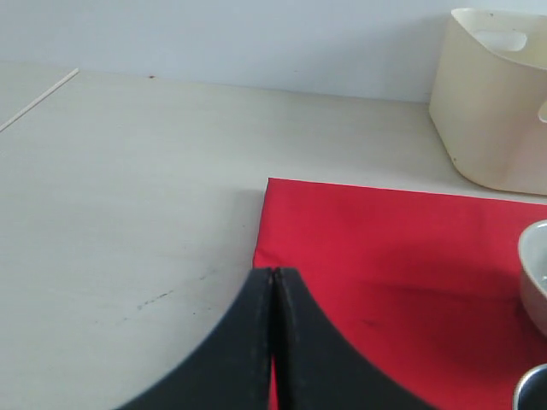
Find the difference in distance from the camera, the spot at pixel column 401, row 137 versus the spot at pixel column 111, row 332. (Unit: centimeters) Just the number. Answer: 27.3
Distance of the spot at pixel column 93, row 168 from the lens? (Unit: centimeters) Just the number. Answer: 46.3
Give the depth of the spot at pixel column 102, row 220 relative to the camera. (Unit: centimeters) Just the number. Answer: 39.5
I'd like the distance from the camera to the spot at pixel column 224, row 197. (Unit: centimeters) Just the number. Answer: 43.3
